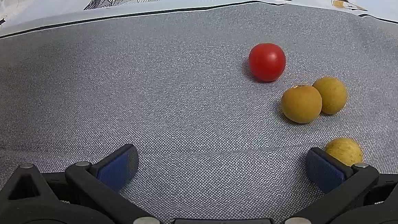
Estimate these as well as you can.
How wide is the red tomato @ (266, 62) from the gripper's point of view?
3.0 cm
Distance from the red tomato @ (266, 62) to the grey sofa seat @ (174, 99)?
7.6 cm
